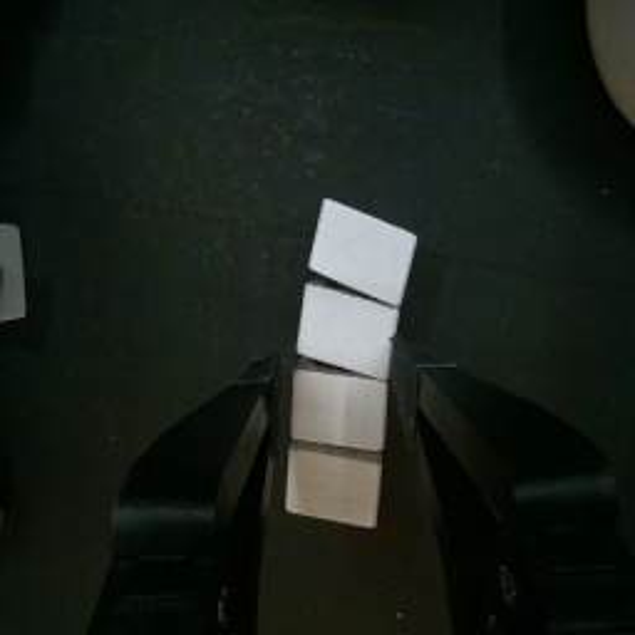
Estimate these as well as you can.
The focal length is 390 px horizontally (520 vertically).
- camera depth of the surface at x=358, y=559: 18 cm
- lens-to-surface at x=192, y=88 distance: 18 cm
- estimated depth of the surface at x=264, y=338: 18 cm
